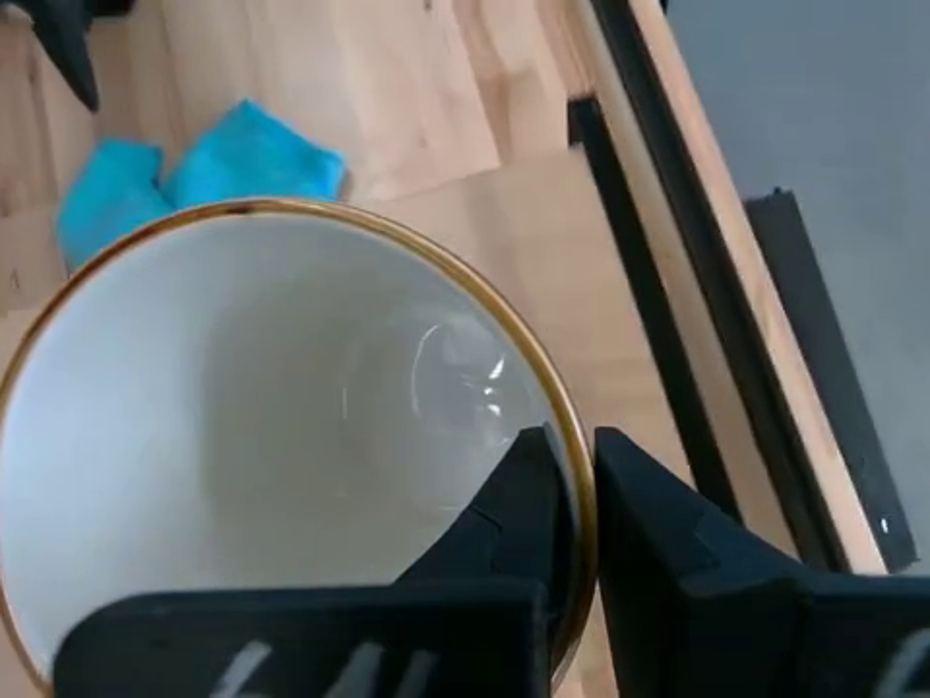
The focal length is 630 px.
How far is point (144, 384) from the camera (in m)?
0.124
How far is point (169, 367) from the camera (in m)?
0.126
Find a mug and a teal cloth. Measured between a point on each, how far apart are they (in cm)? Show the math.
Mug: pixel (281, 379), depth ≈ 13.6 cm
Teal cloth: pixel (252, 158), depth ≈ 41.9 cm
Offset in the image plane ≈ 18.4 cm
Depth offset = 41.9 − 13.6 = 28.3 cm
Straight-line distance = √(offset in the image plane² + depth offset²) = √(18.4² + 28.3²) = 33.8 cm
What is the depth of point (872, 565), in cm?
35.2
